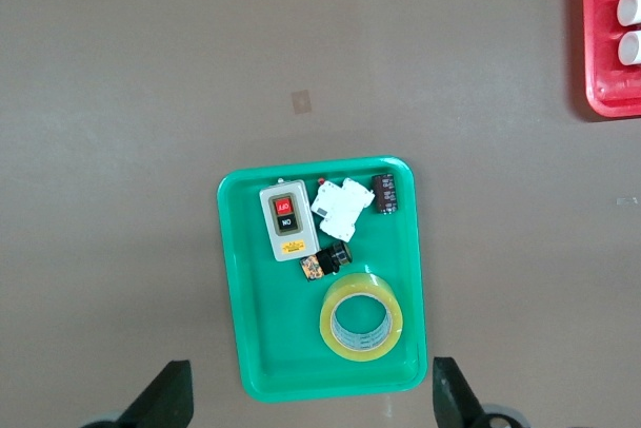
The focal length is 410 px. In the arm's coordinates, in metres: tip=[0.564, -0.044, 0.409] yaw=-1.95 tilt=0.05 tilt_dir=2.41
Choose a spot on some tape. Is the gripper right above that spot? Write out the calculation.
Tape: at (362, 317)
Spot straight below the gripper: (337, 219)
Error right in the picture ≈ 0.032 m
Error up in the picture ≈ -0.151 m
Picture right, in the arm's axes = (cos(yaw), sin(yaw)) = (cos(-1.95), sin(-1.95)) = (-0.370, -0.929)
Picture up, in the arm's axes = (-sin(yaw), cos(yaw)) = (0.929, -0.370)
Move = error right × picture right + error up × picture up = 0.032 × (-0.370, -0.929) + (-0.151) × (0.929, -0.370) = (-0.152, 0.026) m
New position = tip + move = (0.564, -0.044) + (-0.152, 0.026) = (0.412, -0.018) m
Distance to move = √((-0.152)² + 0.026²) = 0.154 m
Lined up (within 0.02 m)? 0.154 ≥ 0.02, so no
